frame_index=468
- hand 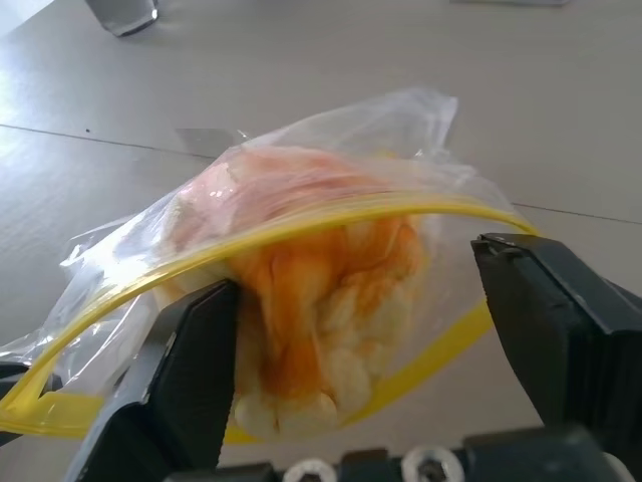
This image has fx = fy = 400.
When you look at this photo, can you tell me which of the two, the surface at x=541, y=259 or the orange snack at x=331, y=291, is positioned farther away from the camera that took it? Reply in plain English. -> The orange snack at x=331, y=291, I'd say.
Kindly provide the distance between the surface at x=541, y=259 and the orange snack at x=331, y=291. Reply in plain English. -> 4.5 cm or so.
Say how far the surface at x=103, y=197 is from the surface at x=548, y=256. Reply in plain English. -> Around 27.0 cm, point to point.
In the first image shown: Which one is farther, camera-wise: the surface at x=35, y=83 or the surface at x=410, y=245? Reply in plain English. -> It would be the surface at x=35, y=83.
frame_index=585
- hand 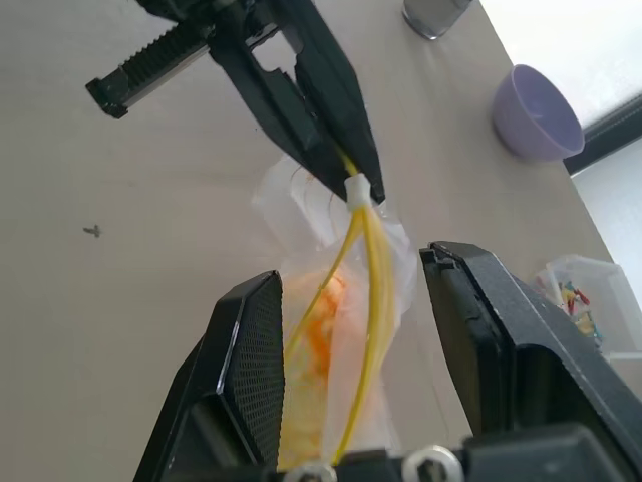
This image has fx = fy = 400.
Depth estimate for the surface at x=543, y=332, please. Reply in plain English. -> The camera is 6.1 cm from the surface at x=543, y=332.
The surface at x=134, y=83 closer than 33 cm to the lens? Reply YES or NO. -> YES
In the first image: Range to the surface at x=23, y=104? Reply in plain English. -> About 37.1 cm from the camera.
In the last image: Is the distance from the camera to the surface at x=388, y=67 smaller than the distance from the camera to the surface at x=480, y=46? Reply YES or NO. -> YES
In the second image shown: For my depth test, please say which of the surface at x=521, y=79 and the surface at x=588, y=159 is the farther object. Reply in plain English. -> Probably the surface at x=588, y=159.
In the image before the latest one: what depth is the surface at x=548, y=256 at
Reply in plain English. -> 7.2 cm.
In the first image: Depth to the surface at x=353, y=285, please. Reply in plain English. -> Somewhere near 9.7 cm.
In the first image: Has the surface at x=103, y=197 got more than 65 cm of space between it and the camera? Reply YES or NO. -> NO
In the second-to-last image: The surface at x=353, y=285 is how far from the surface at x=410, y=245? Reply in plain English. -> roughly 1.9 cm
